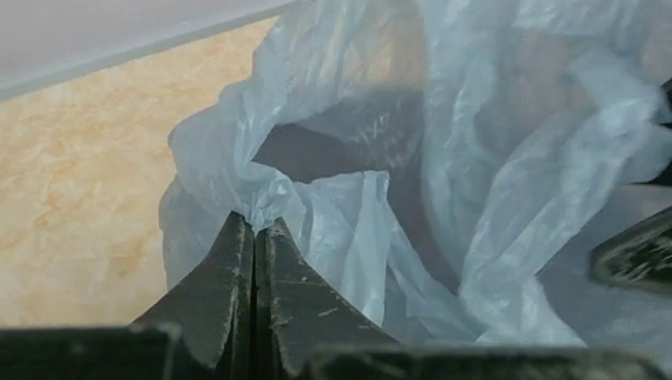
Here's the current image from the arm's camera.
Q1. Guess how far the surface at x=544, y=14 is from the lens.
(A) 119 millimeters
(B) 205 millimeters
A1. (B) 205 millimeters

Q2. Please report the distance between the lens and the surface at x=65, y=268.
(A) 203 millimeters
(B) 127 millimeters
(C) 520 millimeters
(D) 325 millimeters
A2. (C) 520 millimeters

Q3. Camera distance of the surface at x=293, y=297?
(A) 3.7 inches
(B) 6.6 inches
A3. (A) 3.7 inches

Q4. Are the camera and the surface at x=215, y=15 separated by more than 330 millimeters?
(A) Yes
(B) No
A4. (A) Yes

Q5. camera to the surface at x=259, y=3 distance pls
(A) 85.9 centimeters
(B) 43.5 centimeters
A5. (A) 85.9 centimeters

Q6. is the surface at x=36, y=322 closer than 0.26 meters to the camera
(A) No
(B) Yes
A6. (A) No

